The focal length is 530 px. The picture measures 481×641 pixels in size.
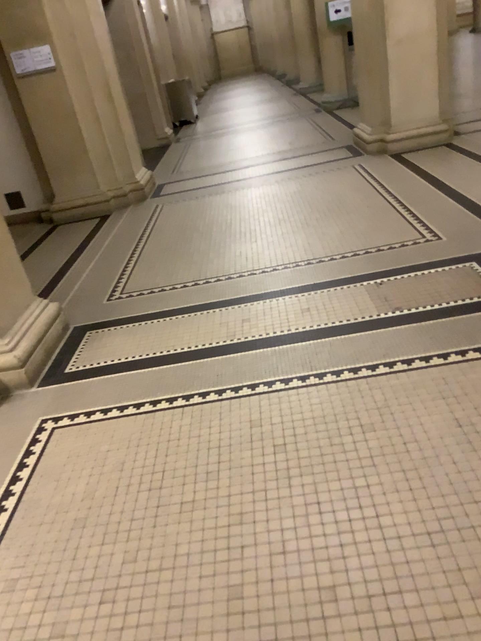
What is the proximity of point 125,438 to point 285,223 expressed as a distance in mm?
2764

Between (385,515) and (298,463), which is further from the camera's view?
(298,463)

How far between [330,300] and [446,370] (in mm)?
969

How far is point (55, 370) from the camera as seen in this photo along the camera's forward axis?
116 inches

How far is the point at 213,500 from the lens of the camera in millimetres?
1866

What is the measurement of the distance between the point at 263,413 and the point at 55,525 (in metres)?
0.91

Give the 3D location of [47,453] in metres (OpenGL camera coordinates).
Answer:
(-0.84, -0.61, -2.30)

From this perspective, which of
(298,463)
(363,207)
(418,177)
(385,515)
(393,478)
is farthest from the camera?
(418,177)

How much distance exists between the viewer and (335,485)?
182 cm

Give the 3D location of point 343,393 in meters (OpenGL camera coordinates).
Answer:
(0.45, -0.35, -2.29)

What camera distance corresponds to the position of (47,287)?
430 cm

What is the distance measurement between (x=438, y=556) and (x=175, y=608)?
774 mm

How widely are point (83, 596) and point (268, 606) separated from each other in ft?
1.90

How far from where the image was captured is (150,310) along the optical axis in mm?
3455

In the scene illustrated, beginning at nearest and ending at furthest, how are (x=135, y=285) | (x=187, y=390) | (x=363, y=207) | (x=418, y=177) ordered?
(x=187, y=390)
(x=135, y=285)
(x=363, y=207)
(x=418, y=177)

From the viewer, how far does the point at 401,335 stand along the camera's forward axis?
2.60 meters

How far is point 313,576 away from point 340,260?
2.43 m

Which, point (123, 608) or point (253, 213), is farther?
point (253, 213)

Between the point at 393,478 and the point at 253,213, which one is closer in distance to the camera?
the point at 393,478

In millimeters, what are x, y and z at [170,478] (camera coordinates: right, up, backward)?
(-263, -630, -2014)

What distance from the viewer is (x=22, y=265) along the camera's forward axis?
4.47m

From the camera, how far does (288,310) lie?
311 cm

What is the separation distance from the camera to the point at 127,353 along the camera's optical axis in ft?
9.82
